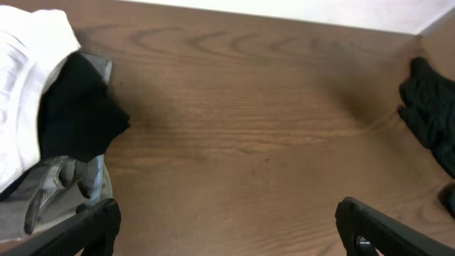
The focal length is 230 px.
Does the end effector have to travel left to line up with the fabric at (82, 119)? Yep
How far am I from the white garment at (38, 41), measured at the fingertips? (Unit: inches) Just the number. 11.3
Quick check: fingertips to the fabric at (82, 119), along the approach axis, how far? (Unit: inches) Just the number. 6.5
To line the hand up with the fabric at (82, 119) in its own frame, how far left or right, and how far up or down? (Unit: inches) 6.4 left, 1.3 down
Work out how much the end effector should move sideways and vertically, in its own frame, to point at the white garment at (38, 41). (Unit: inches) 8.1 left, 1.9 up
